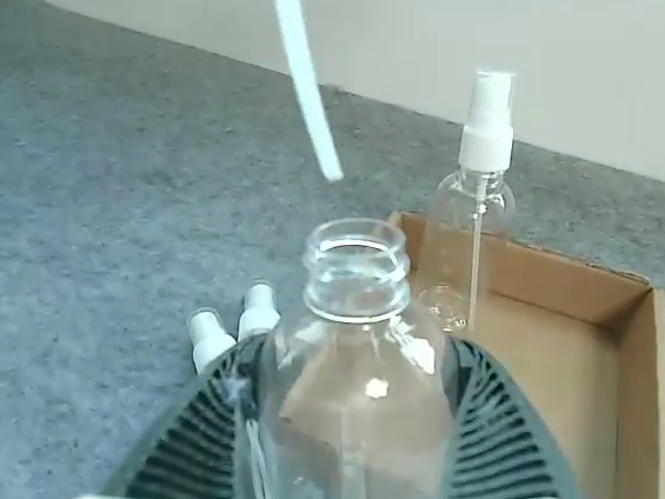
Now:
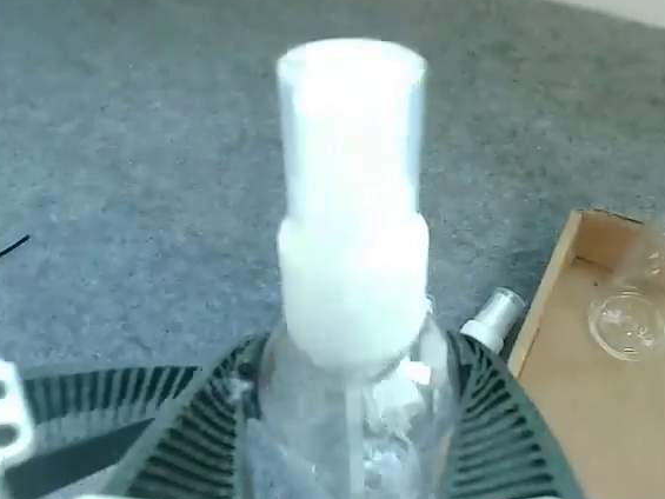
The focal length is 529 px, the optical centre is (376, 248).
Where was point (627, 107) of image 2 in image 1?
[444, 170]
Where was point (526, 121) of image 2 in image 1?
[366, 174]
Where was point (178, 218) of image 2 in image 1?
[25, 228]
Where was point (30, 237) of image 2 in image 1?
out of view
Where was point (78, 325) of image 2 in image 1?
out of view
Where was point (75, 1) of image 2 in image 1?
out of view
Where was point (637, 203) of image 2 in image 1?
hidden
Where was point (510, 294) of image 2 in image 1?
hidden
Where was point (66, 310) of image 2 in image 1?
out of view
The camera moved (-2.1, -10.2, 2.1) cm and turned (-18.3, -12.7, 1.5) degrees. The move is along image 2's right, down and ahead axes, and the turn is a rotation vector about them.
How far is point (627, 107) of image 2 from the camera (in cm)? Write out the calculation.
In image 1: (444, 170)
Lens distortion: small
Corrected for the turn = (444, 170) rotated by (18.3, 12.7, -1.5) degrees = (580, -33)
Parallax in y = -33 - 107 = -140 px
Pixels from centre = -33 - 248 = -281 px
Depth = (focal length * move down - pixels from centre * move ahead) / parallax = (529 * (-10.2) - (-281) * 2.1) / (-140) = (-5395.8 - (-590.1)) / (-140) = -4805.7 / (-140) = 34.3 cm
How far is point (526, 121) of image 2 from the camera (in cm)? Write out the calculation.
In image 1: (366, 174)
Lens distortion: small
Corrected for the turn = (366, 174) rotated by (18.3, 12.7, -1.5) degrees = (486, -19)
Parallax in y = -19 - 121 = -140 px
Pixels from centre = -19 - 248 = -267 px
Depth = (focal length * move down - pixels from centre * move ahead) / parallax = (529 * (-10.2) - (-267) * 2.1) / (-140) = (-5395.8 - (-560.7)) / (-140) = -4835.1 / (-140) = 34.5 cm
